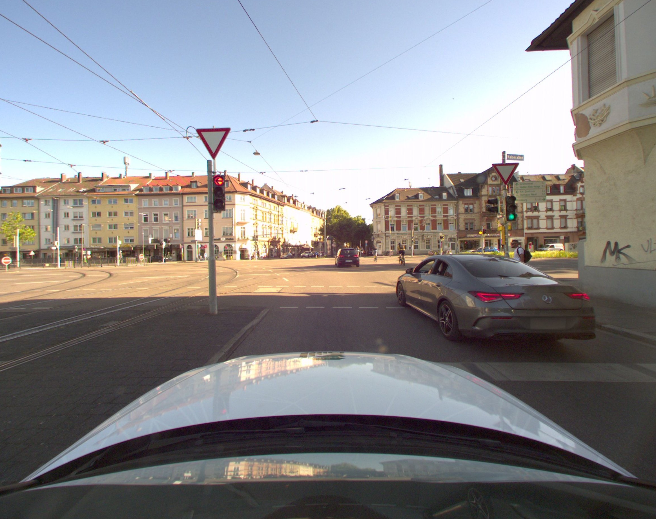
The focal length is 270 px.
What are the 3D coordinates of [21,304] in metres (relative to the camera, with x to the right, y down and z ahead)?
(-9.07, 1.30, 7.82)

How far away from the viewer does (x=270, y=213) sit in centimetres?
6896

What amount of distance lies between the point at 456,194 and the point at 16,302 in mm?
63584

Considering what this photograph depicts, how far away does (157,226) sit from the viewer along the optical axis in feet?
186

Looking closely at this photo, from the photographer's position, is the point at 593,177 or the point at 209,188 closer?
the point at 209,188

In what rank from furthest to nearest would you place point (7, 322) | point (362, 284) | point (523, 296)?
point (362, 284)
point (7, 322)
point (523, 296)

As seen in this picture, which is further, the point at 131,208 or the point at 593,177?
the point at 131,208

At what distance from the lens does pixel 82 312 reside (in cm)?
648

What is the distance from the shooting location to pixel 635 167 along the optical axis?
647 cm

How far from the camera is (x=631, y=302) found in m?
6.71

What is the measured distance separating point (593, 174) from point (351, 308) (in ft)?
24.1

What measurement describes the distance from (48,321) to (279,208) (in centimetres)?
6972

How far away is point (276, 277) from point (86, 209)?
2584 inches

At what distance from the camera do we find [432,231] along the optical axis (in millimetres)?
57873

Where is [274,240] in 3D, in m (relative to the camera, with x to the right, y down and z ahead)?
(-13.95, -5.08, 70.96)

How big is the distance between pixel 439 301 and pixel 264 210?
64569 millimetres

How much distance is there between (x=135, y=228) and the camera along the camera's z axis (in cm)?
5675

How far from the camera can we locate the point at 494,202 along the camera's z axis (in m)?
9.21

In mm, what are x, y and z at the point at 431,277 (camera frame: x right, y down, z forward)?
(2042, 348, 5481)

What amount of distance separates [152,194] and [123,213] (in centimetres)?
769

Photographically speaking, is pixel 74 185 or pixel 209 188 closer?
pixel 209 188

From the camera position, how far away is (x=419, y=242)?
58226 millimetres

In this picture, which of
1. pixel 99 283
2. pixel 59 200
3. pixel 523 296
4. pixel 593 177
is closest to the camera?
pixel 523 296
